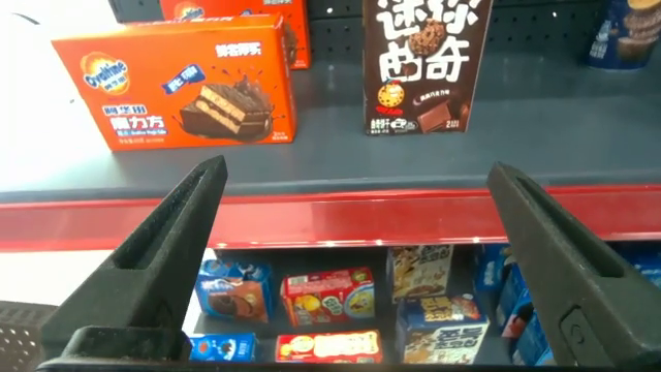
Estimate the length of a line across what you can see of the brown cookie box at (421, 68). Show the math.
Physical size ≈ 9.2 cm
Opposite edges: (364, 68), (479, 68)
Size in pixels = 479 - 364 = 115 px
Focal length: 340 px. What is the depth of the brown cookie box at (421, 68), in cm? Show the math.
Distance from the camera = focal length × physical size / size in pixels = 340 × 9.2 / 115 = 27.2 cm
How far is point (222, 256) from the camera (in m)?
0.593
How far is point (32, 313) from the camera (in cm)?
24.2
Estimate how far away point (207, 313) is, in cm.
58.9
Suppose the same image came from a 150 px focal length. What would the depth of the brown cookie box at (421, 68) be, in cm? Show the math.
Distance from the camera = focal length × physical size / size in pixels = 150 × 9.2 / 115 = 12.0 cm
